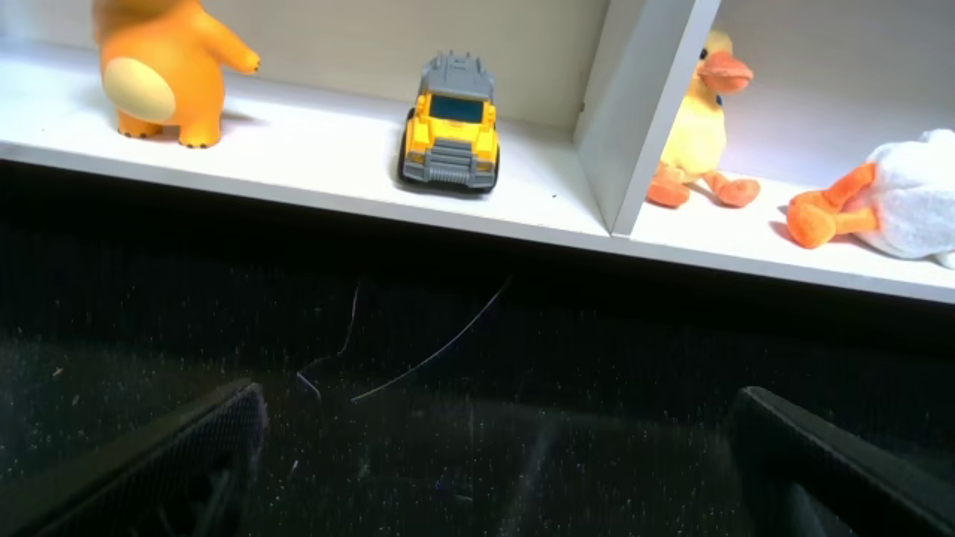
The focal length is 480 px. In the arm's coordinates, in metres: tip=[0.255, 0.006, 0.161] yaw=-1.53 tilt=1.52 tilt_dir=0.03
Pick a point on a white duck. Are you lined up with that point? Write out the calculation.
White duck: at (903, 194)
Where the gripper would land if lowered straight down: below the picture
Offset right in the picture ≈ 0.295 m
Offset up in the picture ≈ 0.255 m
Picture right, in the arm's axes = (cos(yaw), sin(yaw)) = (cos(-1.53), sin(-1.53)) = (0.041, -0.999)
Picture up, in the arm's axes = (-sin(yaw), cos(yaw)) = (0.999, 0.041)
Move = offset right * picture right + offset up * picture up = 0.295 * (0.041, -0.999) + 0.255 * (0.999, 0.041) = (0.267, -0.284) m
Target = tip + move = (0.255, 0.006) + (0.267, -0.284) = (0.522, -0.278) m
Length of the move = sqrt(0.267^2 + (-0.284)^2) = 0.390 m
Lined up (within 0.02 m)? 0.390 >= 0.02, so no
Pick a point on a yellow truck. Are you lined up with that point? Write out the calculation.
Yellow truck: at (449, 123)
Where the gripper would land if lowered straight down: below the picture
Offset right in the picture ≈ -0.021 m
Offset up in the picture ≈ 0.247 m
Picture right, in the arm's axes = (cos(yaw), sin(yaw)) = (cos(-1.53), sin(-1.53)) = (0.041, -0.999)
Picture up, in the arm's axes = (-sin(yaw), cos(yaw)) = (0.999, 0.041)
Move = offset right * picture right + offset up * picture up = -0.021 * (0.041, -0.999) + 0.247 * (0.999, 0.041) = (0.246, 0.031) m
Target = tip + move = (0.255, 0.006) + (0.246, 0.031) = (0.501, 0.037) m
Length of the move = sqrt(0.246^2 + 0.031^2) = 0.248 m
Lined up (within 0.02 m)? 0.248 >= 0.02, so no
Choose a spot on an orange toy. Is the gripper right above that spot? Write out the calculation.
Orange toy: at (157, 67)
Where the gripper would land if lowered straight down: below the picture
Offset right in the picture ≈ -0.193 m
Offset up in the picture ≈ 0.228 m
Picture right, in the arm's axes = (cos(yaw), sin(yaw)) = (cos(-1.53), sin(-1.53)) = (0.041, -0.999)
Picture up, in the arm's axes = (-sin(yaw), cos(yaw)) = (0.999, 0.041)
Move = offset right * picture right + offset up * picture up = -0.193 * (0.041, -0.999) + 0.228 * (0.999, 0.041) = (0.220, 0.202) m
Target = tip + move = (0.255, 0.006) + (0.220, 0.202) = (0.475, 0.208) m
Length of the move = sqrt(0.220^2 + 0.202^2) = 0.299 m
Lined up (within 0.02 m)? 0.299 >= 0.02, so no
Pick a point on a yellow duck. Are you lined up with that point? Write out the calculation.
Yellow duck: at (699, 127)
Where the gripper would land if lowered straight down: below the picture
Offset right in the picture ≈ 0.164 m
Offset up in the picture ≈ 0.309 m
Picture right, in the arm's axes = (cos(yaw), sin(yaw)) = (cos(-1.53), sin(-1.53)) = (0.041, -0.999)
Picture up, in the arm's axes = (-sin(yaw), cos(yaw)) = (0.999, 0.041)
Move = offset right * picture right + offset up * picture up = 0.164 * (0.041, -0.999) + 0.309 * (0.999, 0.041) = (0.315, -0.151) m
Target = tip + move = (0.255, 0.006) + (0.315, -0.151) = (0.570, -0.145) m
Length of the move = sqrt(0.315^2 + (-0.151)^2) = 0.349 m
Lined up (within 0.02 m)? 0.349 >= 0.02, so no
